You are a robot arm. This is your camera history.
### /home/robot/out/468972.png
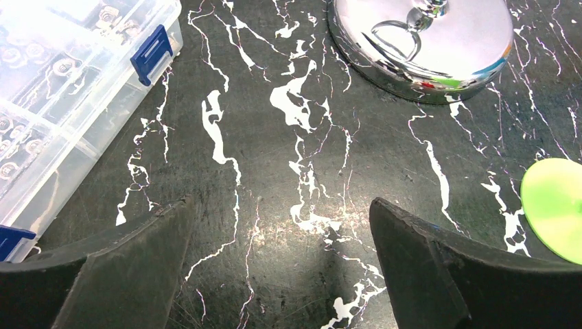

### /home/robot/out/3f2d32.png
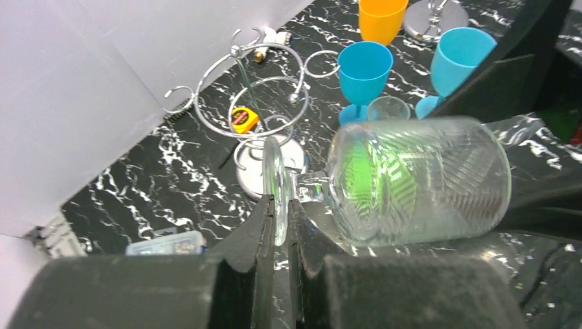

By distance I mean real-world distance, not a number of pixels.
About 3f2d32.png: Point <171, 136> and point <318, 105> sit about 34 cm from each other.
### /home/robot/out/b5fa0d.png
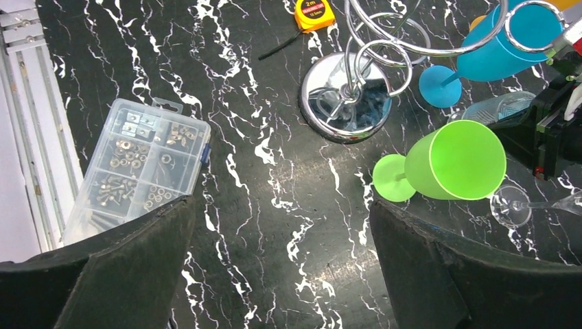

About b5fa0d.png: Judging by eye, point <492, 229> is 46 cm from the camera.
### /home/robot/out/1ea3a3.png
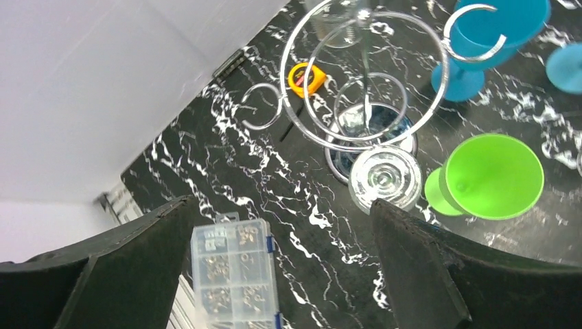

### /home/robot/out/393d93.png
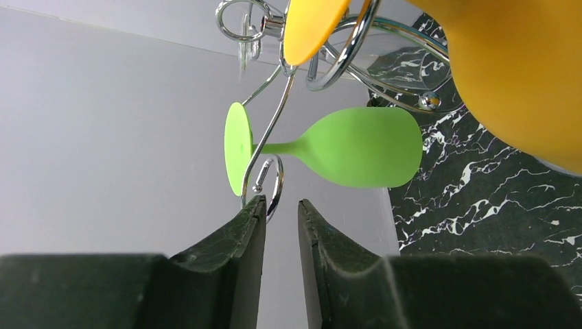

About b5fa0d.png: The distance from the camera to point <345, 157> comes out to 46 cm.
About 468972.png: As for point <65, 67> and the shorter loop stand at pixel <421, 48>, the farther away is the shorter loop stand at pixel <421, 48>.
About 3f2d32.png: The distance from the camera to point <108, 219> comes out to 60 cm.
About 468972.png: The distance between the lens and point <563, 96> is 24 cm.
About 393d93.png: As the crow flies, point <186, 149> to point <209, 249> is 46 cm.
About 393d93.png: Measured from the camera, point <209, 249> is 8 cm away.
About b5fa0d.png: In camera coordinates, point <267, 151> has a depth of 45 cm.
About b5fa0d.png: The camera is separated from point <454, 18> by 52 cm.
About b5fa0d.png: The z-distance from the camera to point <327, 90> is 45 cm.
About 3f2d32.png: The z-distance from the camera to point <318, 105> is 65 cm.
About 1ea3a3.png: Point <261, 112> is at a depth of 55 cm.
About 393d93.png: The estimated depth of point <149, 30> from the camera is 55 cm.
